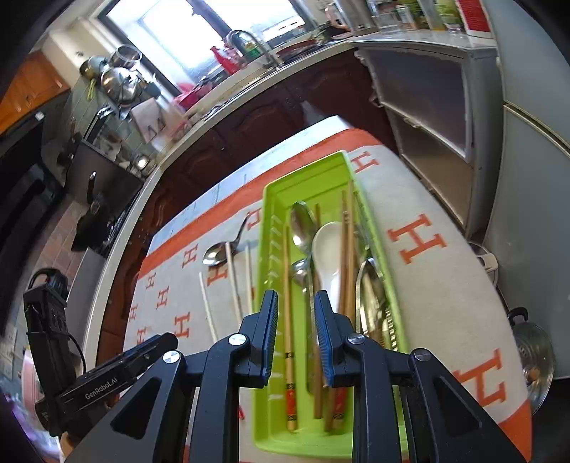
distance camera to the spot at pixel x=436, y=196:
32.3 inches
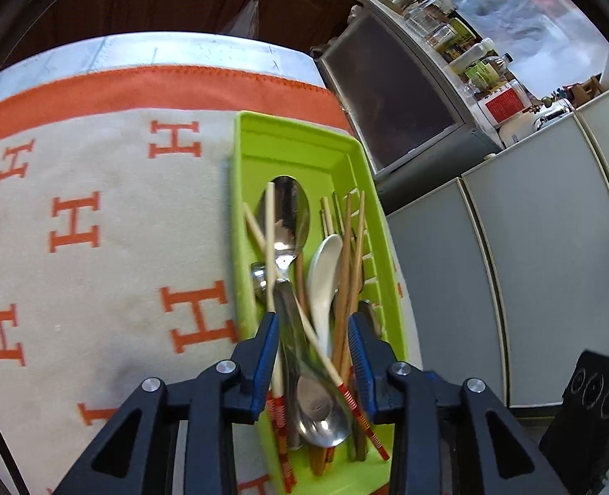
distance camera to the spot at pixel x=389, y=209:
28.9 inches
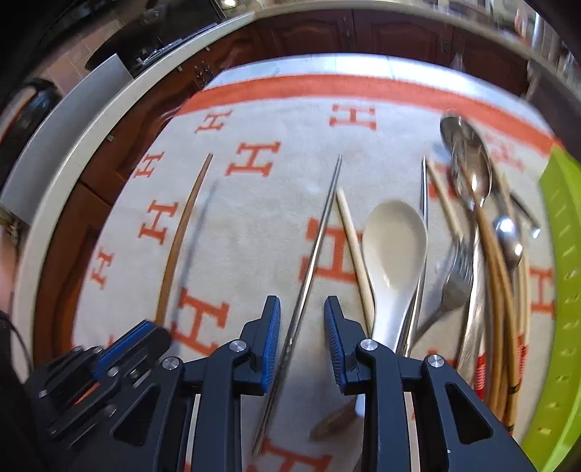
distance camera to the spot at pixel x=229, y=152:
7.9 inches
